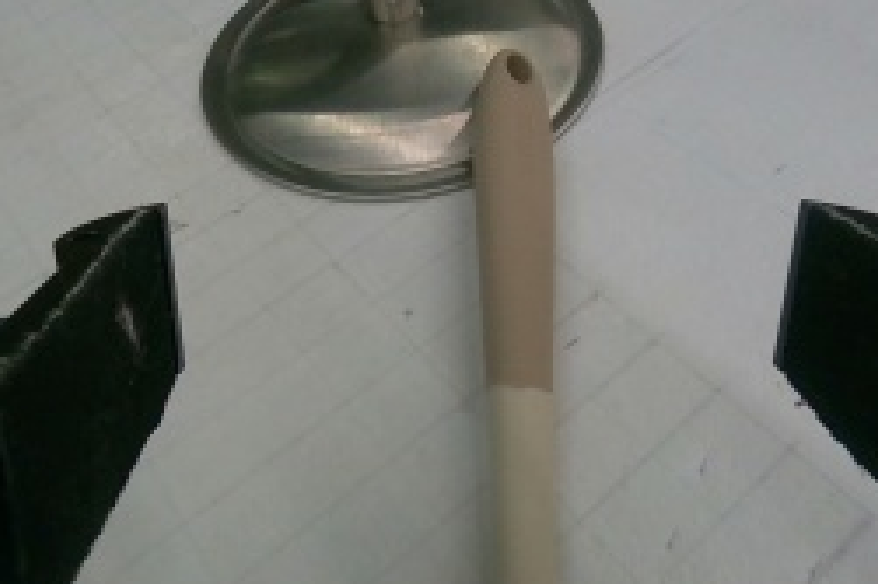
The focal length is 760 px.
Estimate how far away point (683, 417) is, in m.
0.180
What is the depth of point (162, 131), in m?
0.271
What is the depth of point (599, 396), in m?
0.186
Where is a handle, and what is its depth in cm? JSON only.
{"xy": [515, 134], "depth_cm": 22.5}
